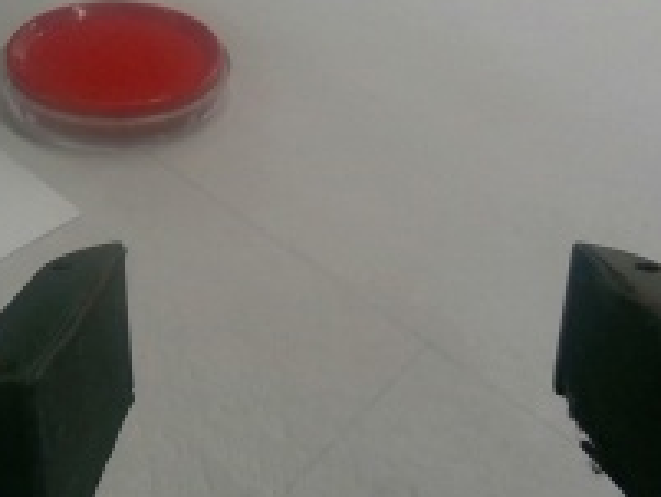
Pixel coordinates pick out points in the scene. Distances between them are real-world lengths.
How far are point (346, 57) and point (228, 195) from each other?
4.03 inches

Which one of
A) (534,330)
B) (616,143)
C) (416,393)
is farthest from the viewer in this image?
(616,143)

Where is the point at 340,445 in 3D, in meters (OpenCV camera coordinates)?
(0.002, 0.045, 0.164)

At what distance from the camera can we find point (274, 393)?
17.2 cm

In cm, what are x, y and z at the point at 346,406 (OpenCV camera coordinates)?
(0.4, 3.8, 17.2)

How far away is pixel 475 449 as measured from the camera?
169 millimetres

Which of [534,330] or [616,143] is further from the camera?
[616,143]

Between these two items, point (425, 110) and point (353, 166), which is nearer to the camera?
point (353, 166)

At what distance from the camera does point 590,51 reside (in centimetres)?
32.6

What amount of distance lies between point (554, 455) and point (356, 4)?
22.9cm

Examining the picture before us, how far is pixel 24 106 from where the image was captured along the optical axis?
0.226 m

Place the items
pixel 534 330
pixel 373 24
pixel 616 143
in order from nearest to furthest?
1. pixel 534 330
2. pixel 616 143
3. pixel 373 24

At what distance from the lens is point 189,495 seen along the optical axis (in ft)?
0.491

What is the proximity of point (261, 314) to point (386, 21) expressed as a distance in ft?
0.602

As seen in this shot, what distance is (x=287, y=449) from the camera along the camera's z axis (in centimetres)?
16.2

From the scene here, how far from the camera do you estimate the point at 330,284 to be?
0.201 m

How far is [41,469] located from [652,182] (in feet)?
0.796

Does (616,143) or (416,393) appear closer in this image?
(416,393)

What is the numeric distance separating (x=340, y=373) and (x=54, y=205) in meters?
0.099

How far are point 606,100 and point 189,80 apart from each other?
0.168 meters

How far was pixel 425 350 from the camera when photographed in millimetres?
188

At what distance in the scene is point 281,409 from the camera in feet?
0.554

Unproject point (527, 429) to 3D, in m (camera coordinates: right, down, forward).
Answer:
(0.047, 0.044, 0.176)
